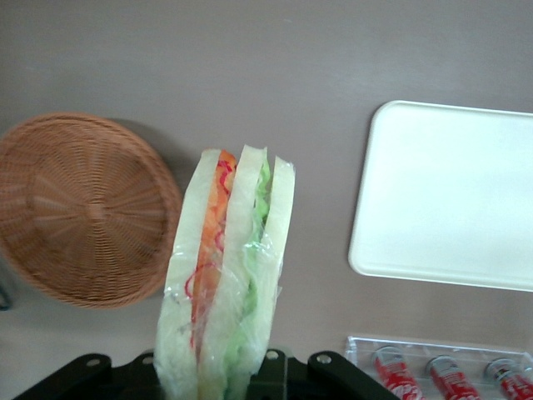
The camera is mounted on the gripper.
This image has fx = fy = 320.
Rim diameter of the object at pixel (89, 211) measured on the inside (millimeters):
271 millimeters
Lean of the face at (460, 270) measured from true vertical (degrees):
88°
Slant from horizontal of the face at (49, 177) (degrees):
1°
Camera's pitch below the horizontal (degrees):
75°
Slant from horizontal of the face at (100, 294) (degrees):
53°
